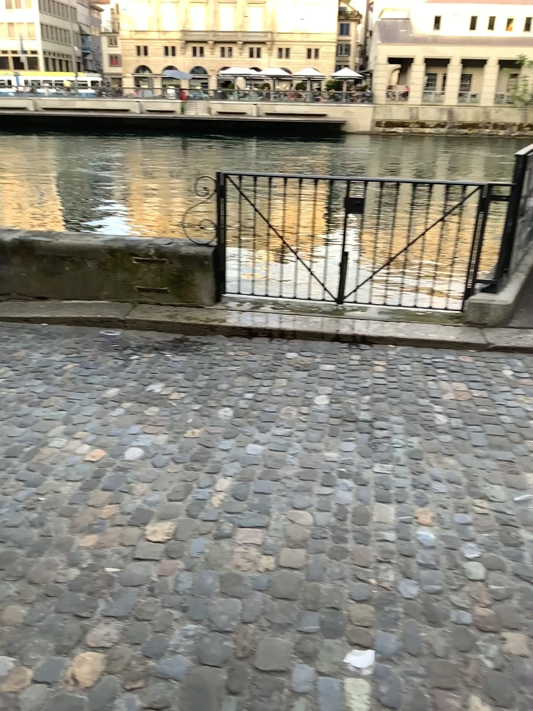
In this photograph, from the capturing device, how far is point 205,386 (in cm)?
358

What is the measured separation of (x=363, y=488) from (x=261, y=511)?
47 centimetres

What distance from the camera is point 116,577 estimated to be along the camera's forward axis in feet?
6.66

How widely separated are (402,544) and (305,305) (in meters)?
2.81

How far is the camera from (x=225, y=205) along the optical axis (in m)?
4.78

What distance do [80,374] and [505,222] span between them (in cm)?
322

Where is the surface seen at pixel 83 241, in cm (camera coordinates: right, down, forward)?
(-150, -91, 482)

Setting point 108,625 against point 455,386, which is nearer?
point 108,625

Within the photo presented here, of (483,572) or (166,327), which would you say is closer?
(483,572)

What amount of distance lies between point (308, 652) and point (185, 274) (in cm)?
345

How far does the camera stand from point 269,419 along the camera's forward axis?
3176 millimetres

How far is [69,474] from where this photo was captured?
2635 mm

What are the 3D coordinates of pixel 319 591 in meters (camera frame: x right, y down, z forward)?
(0.17, 0.80, 1.98)

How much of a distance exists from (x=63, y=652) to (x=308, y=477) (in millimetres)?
1241

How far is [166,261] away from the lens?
4.77 meters

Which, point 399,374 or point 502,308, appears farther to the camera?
point 502,308

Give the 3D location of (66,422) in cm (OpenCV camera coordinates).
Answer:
(-105, 36, 311)

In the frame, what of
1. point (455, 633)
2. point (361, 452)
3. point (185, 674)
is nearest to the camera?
point (185, 674)

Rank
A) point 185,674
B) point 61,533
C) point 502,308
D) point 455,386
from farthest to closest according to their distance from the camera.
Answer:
1. point 502,308
2. point 455,386
3. point 61,533
4. point 185,674

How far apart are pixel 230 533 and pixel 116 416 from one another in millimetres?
1188

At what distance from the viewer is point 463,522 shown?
7.71ft

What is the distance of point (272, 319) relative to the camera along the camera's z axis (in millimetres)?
4609

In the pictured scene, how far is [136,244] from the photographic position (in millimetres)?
4766
